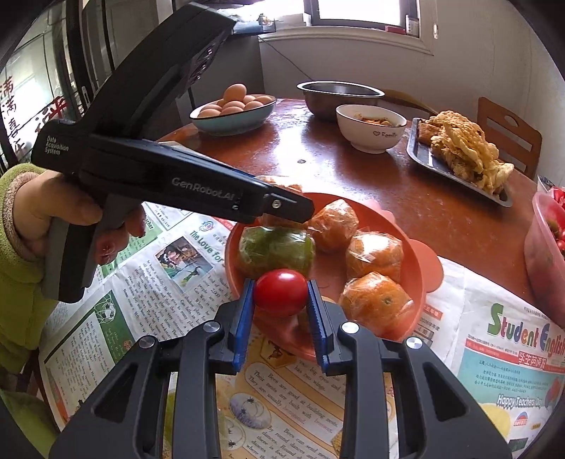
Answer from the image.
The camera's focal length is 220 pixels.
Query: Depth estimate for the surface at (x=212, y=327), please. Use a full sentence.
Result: The camera is separated from the surface at (x=212, y=327) by 7.6 centimetres.
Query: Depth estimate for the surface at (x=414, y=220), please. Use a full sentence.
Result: The camera is separated from the surface at (x=414, y=220) by 20.3 centimetres.
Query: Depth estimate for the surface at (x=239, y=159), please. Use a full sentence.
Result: The camera is separated from the surface at (x=239, y=159) by 31.2 centimetres.
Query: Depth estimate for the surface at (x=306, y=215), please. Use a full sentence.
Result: The camera is separated from the surface at (x=306, y=215) by 14.6 centimetres.
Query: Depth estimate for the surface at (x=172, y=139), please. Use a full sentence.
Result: The camera is separated from the surface at (x=172, y=139) by 43.0 centimetres.
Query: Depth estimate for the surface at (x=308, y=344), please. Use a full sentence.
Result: The camera is separated from the surface at (x=308, y=344) by 12.1 centimetres.
